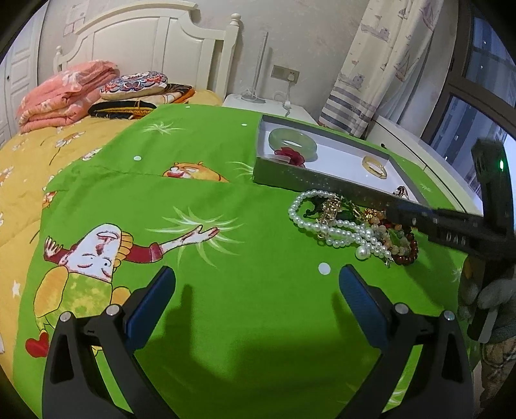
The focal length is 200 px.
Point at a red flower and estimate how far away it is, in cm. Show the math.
Position in the image: (296, 159)
Edge pixels: (279, 149), (303, 163)
Apparent size = √((303 - 279)² + (163 - 149)²) = 28 px
True size ≈ 3.6 cm
Depth = focal length · true size / apparent size = 200 · 3.6 / 28 = 25.7 cm
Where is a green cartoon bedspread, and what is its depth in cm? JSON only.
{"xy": [257, 333], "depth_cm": 11.6}
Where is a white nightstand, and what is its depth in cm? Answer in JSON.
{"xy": [271, 106], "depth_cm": 102.7}
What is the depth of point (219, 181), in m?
0.213
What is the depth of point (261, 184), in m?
0.225
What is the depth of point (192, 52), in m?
0.879
